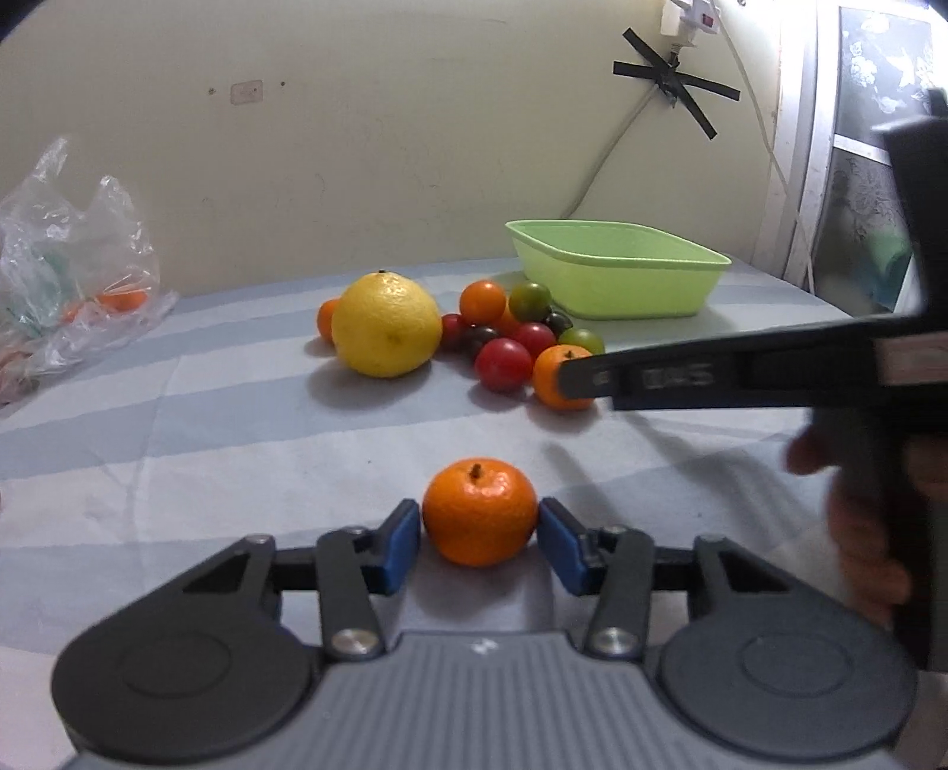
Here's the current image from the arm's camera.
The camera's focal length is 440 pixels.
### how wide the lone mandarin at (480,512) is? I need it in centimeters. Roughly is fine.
4 cm

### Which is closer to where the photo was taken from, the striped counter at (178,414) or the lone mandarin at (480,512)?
the lone mandarin

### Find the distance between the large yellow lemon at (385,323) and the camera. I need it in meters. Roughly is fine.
0.23 m

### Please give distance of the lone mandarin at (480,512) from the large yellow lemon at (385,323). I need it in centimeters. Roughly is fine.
13 cm

